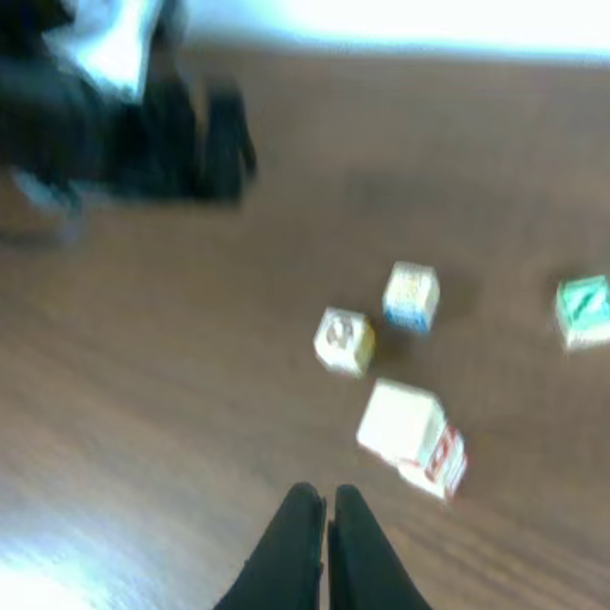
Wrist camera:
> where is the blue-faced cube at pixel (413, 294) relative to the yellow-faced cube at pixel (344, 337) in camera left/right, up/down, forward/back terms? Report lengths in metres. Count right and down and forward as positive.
[0.048, -0.030, -0.002]
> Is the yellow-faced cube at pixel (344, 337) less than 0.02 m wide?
no
